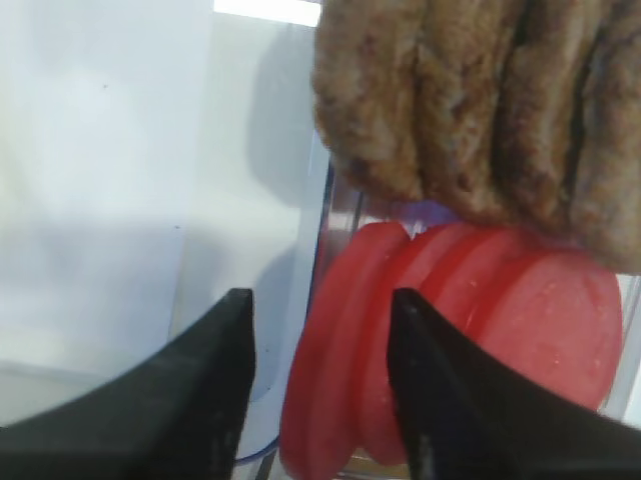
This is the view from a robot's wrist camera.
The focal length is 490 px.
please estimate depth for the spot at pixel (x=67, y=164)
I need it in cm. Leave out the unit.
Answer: 18.6
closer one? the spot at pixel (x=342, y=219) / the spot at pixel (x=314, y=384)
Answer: spot at pixel (x=314, y=384)
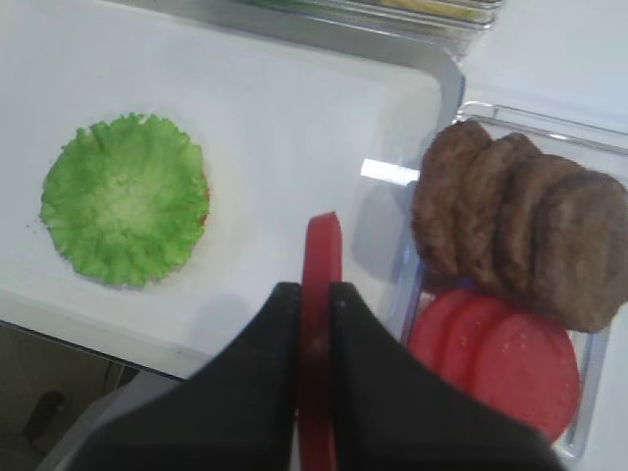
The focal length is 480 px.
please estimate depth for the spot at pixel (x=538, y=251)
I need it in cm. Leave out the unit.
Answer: 25.6
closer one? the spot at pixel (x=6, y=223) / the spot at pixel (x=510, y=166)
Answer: spot at pixel (x=510, y=166)
